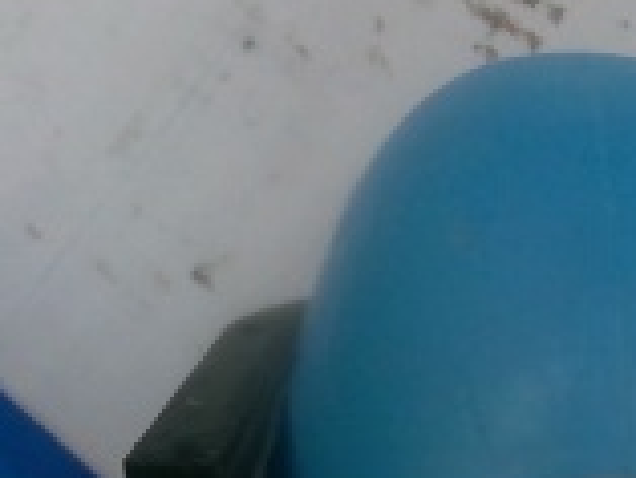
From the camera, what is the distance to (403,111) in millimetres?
283

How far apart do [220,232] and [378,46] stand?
78 millimetres

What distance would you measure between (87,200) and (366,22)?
0.108 m

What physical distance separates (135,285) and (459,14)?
0.448ft

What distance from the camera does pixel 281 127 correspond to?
291 millimetres

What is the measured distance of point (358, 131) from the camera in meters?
0.286

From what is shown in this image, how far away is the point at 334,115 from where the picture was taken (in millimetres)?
288

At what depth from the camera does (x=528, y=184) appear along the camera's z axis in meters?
0.085

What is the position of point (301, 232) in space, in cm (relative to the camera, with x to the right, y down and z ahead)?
(-0.4, -0.2, 29.0)

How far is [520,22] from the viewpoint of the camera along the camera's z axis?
0.904ft

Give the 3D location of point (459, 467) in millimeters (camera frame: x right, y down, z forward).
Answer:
(12, 19, 72)

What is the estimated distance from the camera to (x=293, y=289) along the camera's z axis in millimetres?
291

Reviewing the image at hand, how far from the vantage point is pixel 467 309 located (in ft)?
0.259

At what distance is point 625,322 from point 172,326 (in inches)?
9.38

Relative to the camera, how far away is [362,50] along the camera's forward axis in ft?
0.938

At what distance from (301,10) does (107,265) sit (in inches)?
4.10

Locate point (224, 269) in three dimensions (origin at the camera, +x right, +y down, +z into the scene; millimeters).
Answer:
(-29, 10, 296)
